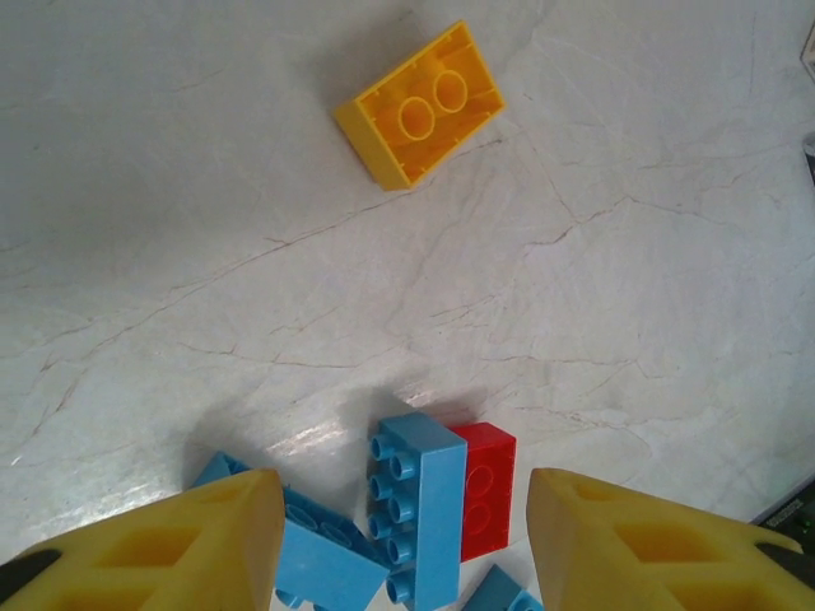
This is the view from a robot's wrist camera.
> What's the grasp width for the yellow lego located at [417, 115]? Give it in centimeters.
3.1 centimeters
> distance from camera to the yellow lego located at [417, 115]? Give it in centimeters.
15.9 centimeters
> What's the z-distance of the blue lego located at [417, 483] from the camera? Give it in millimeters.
168 millimeters
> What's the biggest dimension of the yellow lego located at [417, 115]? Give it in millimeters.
51 millimeters
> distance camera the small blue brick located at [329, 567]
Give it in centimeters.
15.5 centimeters
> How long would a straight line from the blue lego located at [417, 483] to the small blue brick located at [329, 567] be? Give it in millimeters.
38 millimeters
